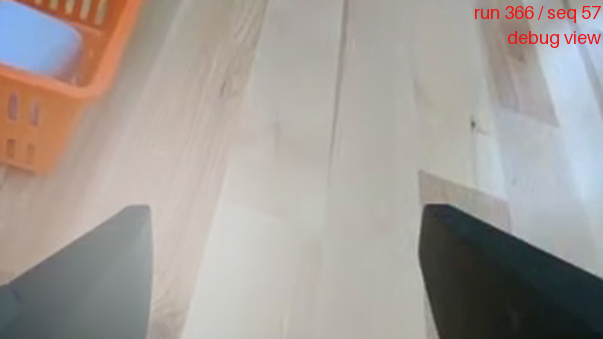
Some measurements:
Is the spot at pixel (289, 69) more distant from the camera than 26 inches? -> No
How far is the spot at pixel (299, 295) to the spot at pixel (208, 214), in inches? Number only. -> 1.8
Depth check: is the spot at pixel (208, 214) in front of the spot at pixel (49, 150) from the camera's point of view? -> No
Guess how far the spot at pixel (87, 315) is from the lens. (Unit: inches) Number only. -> 2.8
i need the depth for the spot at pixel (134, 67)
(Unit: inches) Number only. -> 11.3
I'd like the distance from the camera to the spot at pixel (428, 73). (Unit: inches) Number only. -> 14.6
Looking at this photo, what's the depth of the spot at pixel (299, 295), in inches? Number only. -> 9.5
